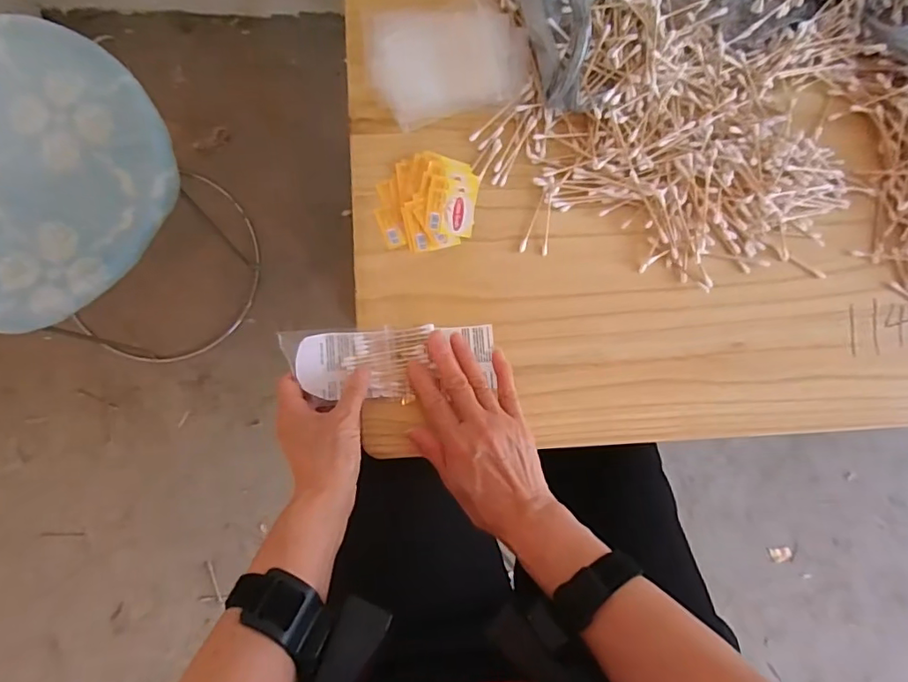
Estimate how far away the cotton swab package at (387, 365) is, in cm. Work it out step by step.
Opposite edges: (289, 367), (493, 357)
Physical size: about 17.3 cm
Apparent size = sqrt((493 - 289)^2 + (367 - 357)^2) = 204 px
Focal length: about 530 px
Depth = focal length * physical size / apparent size = 530 * 17.3 / 204 = 44.9 cm
